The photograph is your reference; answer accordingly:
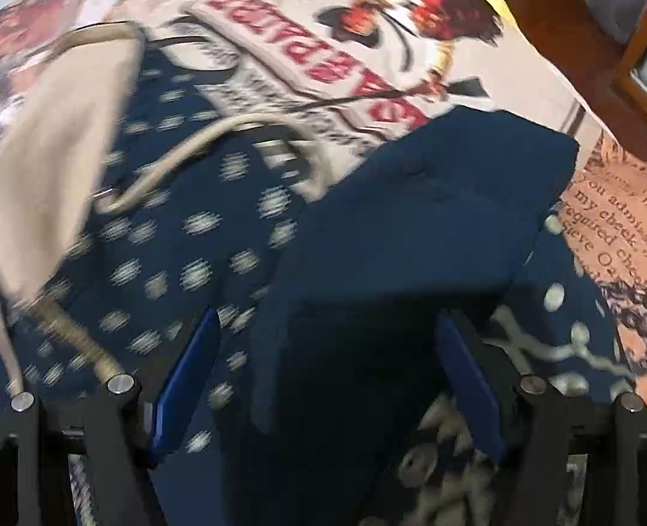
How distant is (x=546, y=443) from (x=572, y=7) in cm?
178.4

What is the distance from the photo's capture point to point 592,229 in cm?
15.8

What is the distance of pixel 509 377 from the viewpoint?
7.8 cm

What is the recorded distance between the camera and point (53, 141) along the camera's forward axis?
160 mm

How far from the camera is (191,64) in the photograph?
0.22 metres

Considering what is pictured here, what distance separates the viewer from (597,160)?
0.653 feet

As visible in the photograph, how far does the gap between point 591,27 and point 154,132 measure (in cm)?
167.4

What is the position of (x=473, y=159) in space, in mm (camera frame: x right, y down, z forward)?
(64, -43, 142)

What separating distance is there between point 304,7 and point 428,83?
12.5 cm

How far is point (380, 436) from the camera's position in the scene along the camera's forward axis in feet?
0.39

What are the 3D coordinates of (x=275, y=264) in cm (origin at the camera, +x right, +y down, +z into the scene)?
(-2.0, 0.1, 15.6)

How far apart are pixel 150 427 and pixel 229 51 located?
0.25 meters

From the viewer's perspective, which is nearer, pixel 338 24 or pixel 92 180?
pixel 92 180

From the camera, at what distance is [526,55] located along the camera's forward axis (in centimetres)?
23.3

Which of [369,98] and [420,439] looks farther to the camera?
[369,98]

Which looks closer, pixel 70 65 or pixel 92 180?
pixel 92 180

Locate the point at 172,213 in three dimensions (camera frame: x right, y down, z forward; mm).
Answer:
(-71, -22, 162)

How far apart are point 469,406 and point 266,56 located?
0.24m

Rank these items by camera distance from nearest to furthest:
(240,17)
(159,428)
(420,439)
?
1. (159,428)
2. (420,439)
3. (240,17)

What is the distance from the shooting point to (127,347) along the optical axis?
16.9cm

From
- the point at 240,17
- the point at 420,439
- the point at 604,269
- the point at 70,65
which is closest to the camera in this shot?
the point at 420,439

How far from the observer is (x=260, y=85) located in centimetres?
21.8
